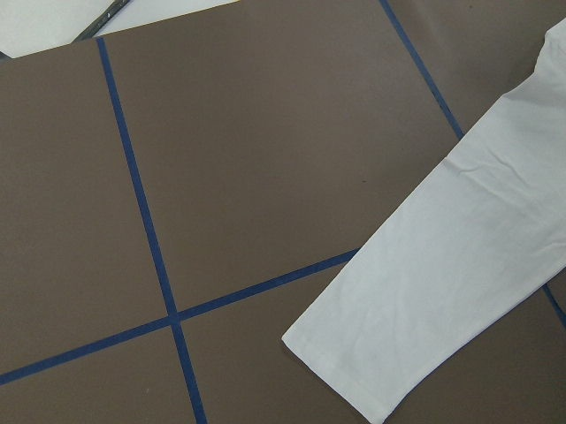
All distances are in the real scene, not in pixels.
What's the as-the-crow-flies distance from the spot at (x=272, y=297) to the spot at (x=37, y=264)? Answer in a sentence. -> Going straight from the spot at (x=272, y=297) to the spot at (x=37, y=264) covers 264 millimetres.
What depth would a depth sensor at the camera report for the spot at (x=272, y=297)? Answer in a sentence. -> In camera coordinates, the spot at (x=272, y=297) has a depth of 450 millimetres.
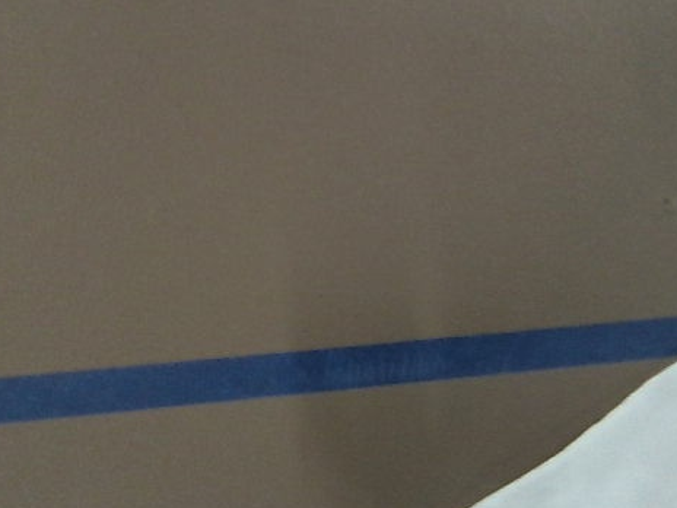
What's the as-the-crow-flies distance from the spot at (x=285, y=422) to the spot at (x=657, y=18)? Answer in a sentence. -> Going straight from the spot at (x=285, y=422) to the spot at (x=657, y=18) covers 139 millimetres.
What depth would a depth sensor at the camera report for the spot at (x=48, y=352)? Answer in a sentence. -> In camera coordinates, the spot at (x=48, y=352) has a depth of 152 millimetres.
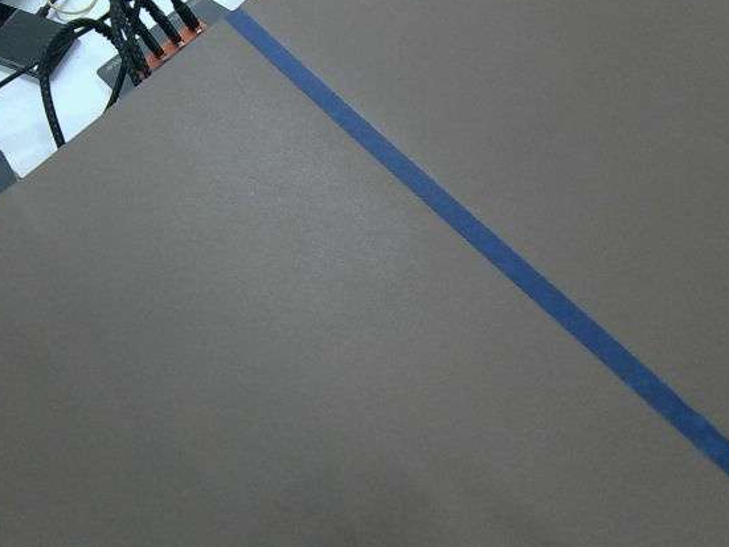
What's the as-the-crow-flies distance from the spot at (x=279, y=25) to the spot at (x=521, y=454)? Answer in a sentence. -> Going straight from the spot at (x=279, y=25) to the spot at (x=521, y=454) covers 230 millimetres.
What depth would a depth sensor at the camera report for the spot at (x=279, y=25)? Answer in a sentence. -> In camera coordinates, the spot at (x=279, y=25) has a depth of 305 millimetres.
